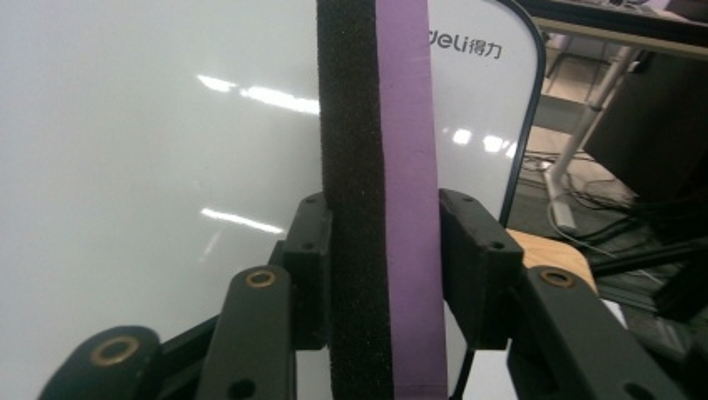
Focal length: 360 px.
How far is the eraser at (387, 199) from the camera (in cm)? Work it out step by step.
Real size ≈ 2.8 cm
Endpoints: (328, 202), (438, 197)
Size in pixels = √((438 - 328)² + (202 - 197)²) = 110 px
Distance = focal length × real size / size in pixels = 360 × 2.8 / 110 = 9.2 cm
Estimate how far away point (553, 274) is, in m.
0.069
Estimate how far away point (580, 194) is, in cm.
173.1
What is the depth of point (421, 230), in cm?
9.1
